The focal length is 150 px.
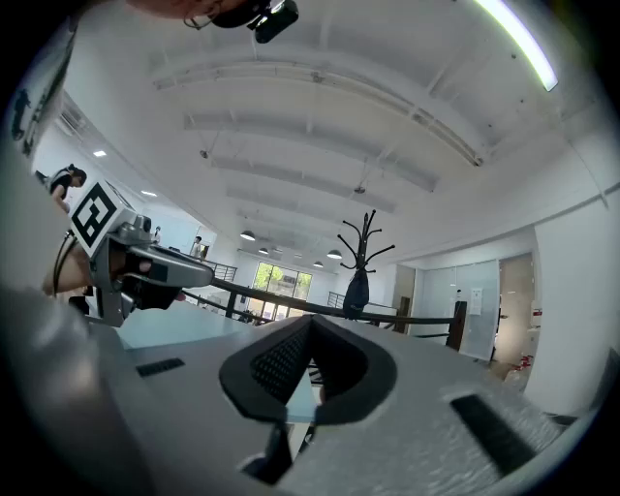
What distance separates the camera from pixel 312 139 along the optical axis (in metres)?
2.398

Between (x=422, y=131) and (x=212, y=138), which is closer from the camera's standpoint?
(x=422, y=131)

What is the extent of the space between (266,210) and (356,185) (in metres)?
3.406

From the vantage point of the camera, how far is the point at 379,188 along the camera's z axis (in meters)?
3.248

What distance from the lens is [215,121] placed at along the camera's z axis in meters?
2.100

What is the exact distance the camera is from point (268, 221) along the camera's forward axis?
19.422 feet

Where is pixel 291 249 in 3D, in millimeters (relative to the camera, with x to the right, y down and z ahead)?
(-1027, 265, 7311)

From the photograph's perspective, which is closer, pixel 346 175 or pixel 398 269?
pixel 346 175

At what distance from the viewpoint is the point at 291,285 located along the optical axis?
22.843 feet

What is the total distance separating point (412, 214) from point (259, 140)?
4.017 m

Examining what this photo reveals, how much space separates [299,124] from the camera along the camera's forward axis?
7.038 ft

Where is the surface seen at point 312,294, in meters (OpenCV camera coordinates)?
(0.047, 2.514, 7.001)

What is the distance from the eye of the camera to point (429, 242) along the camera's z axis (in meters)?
2.619

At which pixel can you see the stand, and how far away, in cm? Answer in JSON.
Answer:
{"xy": [361, 254], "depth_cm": 92.9}

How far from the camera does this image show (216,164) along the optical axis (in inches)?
134.55

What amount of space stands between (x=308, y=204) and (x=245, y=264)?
4.489m

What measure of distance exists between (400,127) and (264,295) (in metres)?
2.958

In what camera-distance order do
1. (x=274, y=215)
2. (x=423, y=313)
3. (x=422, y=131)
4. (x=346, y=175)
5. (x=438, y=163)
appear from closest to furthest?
(x=422, y=131), (x=438, y=163), (x=346, y=175), (x=423, y=313), (x=274, y=215)
